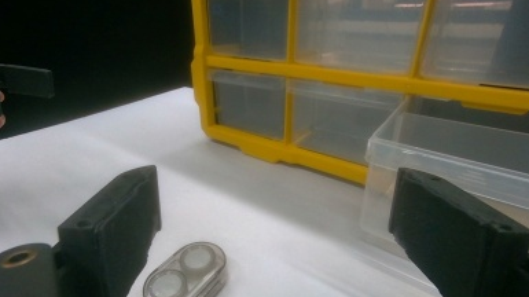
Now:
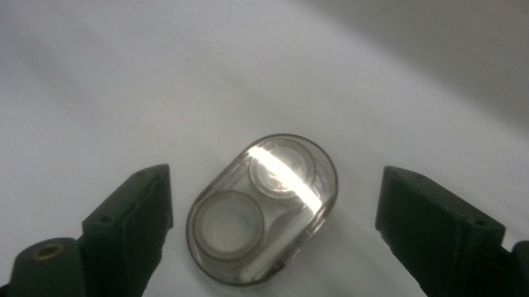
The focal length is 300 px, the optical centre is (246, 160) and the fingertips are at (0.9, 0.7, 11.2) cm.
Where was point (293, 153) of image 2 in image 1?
[205, 251]
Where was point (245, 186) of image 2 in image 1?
[178, 267]
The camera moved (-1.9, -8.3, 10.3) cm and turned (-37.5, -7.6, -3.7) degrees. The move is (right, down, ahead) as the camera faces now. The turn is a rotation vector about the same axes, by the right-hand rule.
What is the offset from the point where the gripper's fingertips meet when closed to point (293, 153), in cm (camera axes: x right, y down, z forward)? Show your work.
In image 1: (205, 251)
Lens distortion: small
Without the rotation = (205, 251) rotated by (37.5, 7.6, 3.7) degrees = (247, 45)
Disparity in y = 45 - 153 = -108 px
Pixels from centre = 45 - 160 = -115 px
Depth = (focal length * move down - pixels from centre * move ahead) / disparity = (300 * (-8.3) - (-115) * 10.3) / (-108) = (-2490 - (-1184.5)) / (-108) = -1305.5 / (-108) = 12.1 cm
Right of the camera = (x - centre x) * depth / focal length = (293 - 246) * 12.1 / 300 = 1.9 cm
Down from the camera = (y - centre y) * depth / focal length = (153 - 160) * 12.1 / 300 = -0.3 cm
From the fingertips = (right, down, depth) - fingertips = (1.9, -0.3, 12.1) - (0.9, 0.7, 11.2) = (1.0, -1.0, 0.9) cm
Between the fingers? maybe
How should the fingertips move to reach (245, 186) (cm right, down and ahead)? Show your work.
In image 1: (178, 267)
Lens distortion: small
Without the rotation = (178, 267) rotated by (37.5, 7.6, 3.7) degrees = (220, 60)
Disparity in y = 60 - 186 = -126 px
Pixels from centre = 60 - 160 = -100 px
Depth = (focal length * move down - pixels from centre * move ahead) / disparity = (300 * (-8.3) - (-100) * 10.3) / (-126) = (-2490 - (-1030)) / (-126) = -1460 / (-126) = 11.6 cm
Right of the camera = (x - centre x) * depth / focal length = (245 - 246) * 11.6 / 300 = 0.0 cm
Down from the camera = (y - centre y) * depth / focal length = (186 - 160) * 11.6 / 300 = 1.0 cm
From the fingertips = (right, down, depth) - fingertips = (0.0, 1.0, 11.6) - (0.9, 0.7, 11.2) = (-0.9, 0.3, 0.4) cm
Between the fingers? yes
